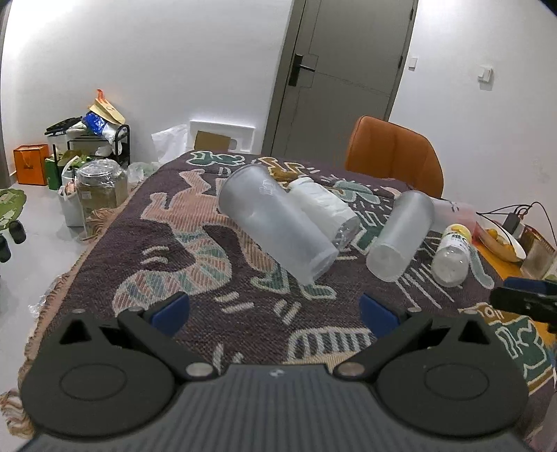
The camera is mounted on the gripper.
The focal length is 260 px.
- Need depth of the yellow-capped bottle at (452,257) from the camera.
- approximately 12.1 inches
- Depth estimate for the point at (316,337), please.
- approximately 8.9 inches
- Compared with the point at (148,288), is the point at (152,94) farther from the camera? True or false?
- true
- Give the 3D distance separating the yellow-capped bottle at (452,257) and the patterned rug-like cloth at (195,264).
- approximately 13.5 inches
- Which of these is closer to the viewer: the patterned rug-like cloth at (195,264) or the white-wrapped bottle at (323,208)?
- the patterned rug-like cloth
